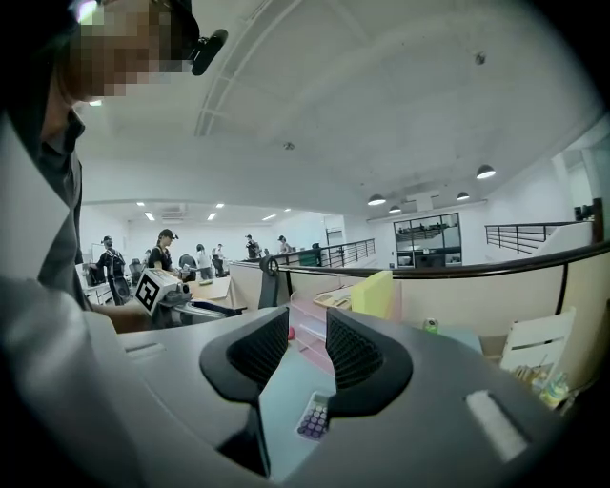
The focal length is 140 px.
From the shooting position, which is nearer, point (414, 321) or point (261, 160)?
point (414, 321)

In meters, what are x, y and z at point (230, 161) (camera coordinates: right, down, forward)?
(-1.507, -1.495, 2.436)

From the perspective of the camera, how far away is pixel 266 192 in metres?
2.983

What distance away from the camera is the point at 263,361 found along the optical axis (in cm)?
7.0

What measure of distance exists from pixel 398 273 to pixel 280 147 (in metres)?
3.386

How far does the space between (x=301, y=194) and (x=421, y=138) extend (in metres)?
3.442

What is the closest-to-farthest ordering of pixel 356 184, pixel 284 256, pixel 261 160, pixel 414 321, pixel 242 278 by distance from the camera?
pixel 414 321, pixel 242 278, pixel 261 160, pixel 284 256, pixel 356 184

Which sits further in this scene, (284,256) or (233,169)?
(284,256)

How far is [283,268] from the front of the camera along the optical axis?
4.453 ft

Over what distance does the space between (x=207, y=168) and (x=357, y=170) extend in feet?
13.172

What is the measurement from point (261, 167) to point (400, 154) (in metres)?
3.729

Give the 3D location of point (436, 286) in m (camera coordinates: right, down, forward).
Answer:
(0.621, 0.236, 0.530)

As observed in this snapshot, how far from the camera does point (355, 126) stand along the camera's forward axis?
245.7cm

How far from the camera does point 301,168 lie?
143.14 inches

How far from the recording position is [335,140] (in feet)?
9.424

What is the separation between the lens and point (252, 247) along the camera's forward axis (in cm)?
469.7

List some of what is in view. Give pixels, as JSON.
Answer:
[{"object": "blue table", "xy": [281, 405]}, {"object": "small calculator", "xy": [313, 416]}]

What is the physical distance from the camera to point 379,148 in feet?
10.163
